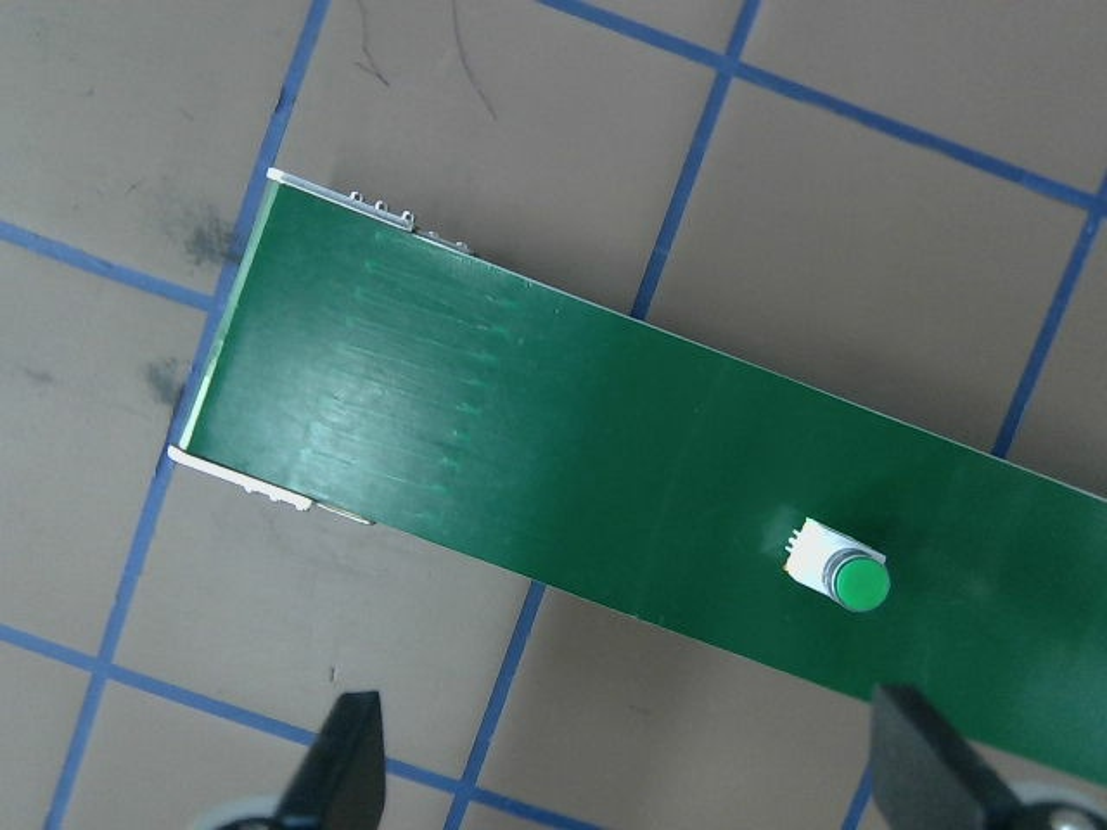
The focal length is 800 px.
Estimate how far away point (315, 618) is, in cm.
50.2
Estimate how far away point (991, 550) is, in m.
0.432
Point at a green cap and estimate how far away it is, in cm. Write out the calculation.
Position in the image: (862, 583)
Opposite edges: (842, 603), (881, 564)
Apparent span = √((881 - 842)² + (603 - 564)²) = 55 px
Actual span ≈ 2.6 cm
Depth = focal length × actual span / apparent span = 800 × 2.6 / 55 = 37.8 cm
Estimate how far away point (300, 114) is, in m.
0.482
